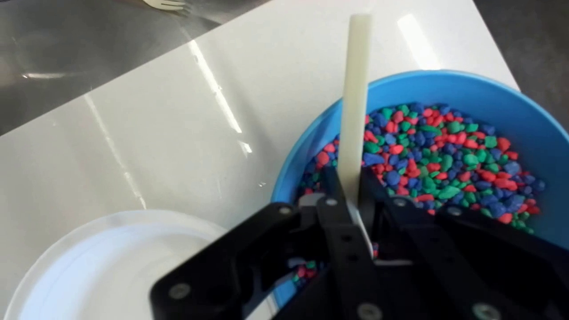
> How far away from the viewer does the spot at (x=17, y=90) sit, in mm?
I'd say 393 mm.
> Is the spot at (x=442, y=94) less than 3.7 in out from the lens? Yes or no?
no
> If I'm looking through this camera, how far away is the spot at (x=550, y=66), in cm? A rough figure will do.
Approximately 115 cm.
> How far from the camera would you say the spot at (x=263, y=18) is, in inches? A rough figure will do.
Looks like 9 in.
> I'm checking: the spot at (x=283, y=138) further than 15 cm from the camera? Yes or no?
yes
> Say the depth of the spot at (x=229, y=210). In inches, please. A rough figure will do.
Roughly 9 in from the viewpoint.
